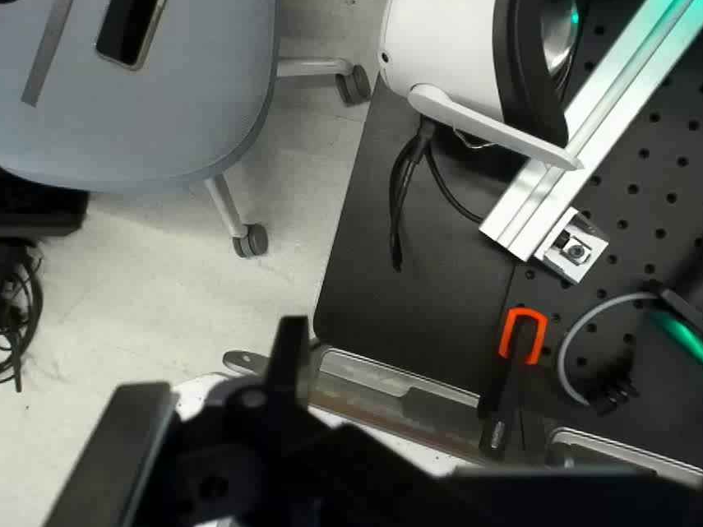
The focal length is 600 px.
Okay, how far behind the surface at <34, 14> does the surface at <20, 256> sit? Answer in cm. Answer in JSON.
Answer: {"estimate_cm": 50.8}
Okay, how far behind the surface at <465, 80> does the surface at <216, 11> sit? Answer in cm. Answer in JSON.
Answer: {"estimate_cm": 44.5}
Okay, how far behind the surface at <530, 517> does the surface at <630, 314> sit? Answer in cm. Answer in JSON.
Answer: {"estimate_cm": 32.6}
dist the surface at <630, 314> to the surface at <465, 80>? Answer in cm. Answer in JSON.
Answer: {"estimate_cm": 20.9}
